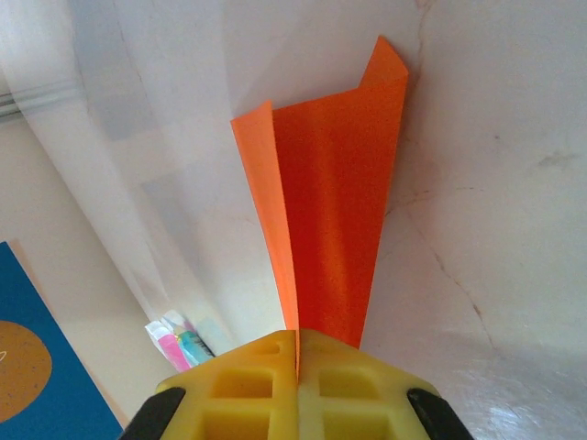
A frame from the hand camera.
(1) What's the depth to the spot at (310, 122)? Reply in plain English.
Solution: In camera coordinates, the spot at (310, 122) has a depth of 9.7 cm.
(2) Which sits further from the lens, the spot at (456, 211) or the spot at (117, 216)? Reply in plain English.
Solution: Of the spot at (117, 216) and the spot at (456, 211), the one with the larger depth is the spot at (117, 216).
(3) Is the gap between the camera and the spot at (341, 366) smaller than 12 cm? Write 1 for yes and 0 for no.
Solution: 1
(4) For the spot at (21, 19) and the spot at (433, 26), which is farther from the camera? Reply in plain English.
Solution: Comparing the spot at (433, 26) and the spot at (21, 19), the more distant object is the spot at (21, 19).
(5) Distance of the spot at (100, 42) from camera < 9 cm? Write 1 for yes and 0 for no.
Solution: 0
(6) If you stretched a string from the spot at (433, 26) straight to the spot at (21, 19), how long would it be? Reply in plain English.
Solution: From the spot at (433, 26) to the spot at (21, 19) it is 39.6 cm.
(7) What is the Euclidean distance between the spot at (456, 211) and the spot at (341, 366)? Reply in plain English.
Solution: A straight line from the spot at (456, 211) to the spot at (341, 366) would be 4.6 cm long.
